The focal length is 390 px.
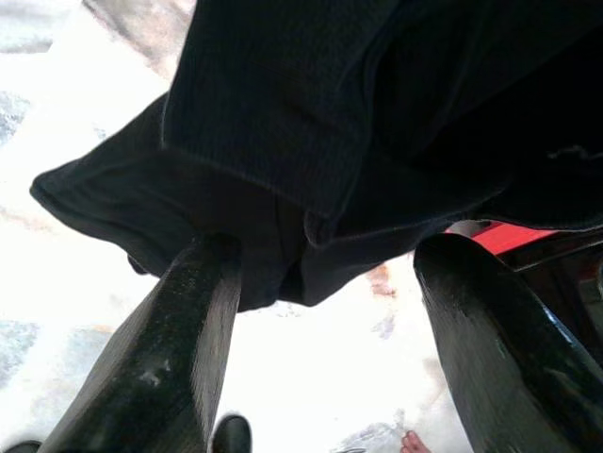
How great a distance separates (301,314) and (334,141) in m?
0.748

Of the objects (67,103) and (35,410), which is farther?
(67,103)

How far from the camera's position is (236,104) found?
7.4 cm

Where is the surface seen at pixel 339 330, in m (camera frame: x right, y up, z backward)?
(0.073, -0.227, -0.836)

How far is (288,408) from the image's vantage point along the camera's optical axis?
0.717m

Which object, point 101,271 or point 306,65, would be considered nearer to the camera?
point 306,65

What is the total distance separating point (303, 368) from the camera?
758 millimetres

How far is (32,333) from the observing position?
54.5cm

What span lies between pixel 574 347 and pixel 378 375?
34.27 inches

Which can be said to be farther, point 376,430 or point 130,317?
point 376,430

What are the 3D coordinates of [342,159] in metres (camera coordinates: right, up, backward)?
(0.007, 0.013, -0.076)

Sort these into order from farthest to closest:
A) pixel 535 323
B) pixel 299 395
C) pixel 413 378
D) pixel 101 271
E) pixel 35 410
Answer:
pixel 413 378 → pixel 299 395 → pixel 101 271 → pixel 35 410 → pixel 535 323

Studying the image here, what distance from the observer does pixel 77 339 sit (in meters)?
0.572

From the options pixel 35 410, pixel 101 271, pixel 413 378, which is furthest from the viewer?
pixel 413 378

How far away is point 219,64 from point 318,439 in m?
0.794

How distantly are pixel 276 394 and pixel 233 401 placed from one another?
0.086 meters

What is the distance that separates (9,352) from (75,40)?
21.57 inches

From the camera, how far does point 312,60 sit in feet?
0.226

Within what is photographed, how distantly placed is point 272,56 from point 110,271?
64.3 centimetres

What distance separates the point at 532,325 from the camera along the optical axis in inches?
2.42

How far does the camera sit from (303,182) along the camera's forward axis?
0.079 meters

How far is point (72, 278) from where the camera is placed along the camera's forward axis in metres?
0.590

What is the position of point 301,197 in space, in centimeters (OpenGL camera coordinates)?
(-0.1, 0.6, -8.0)
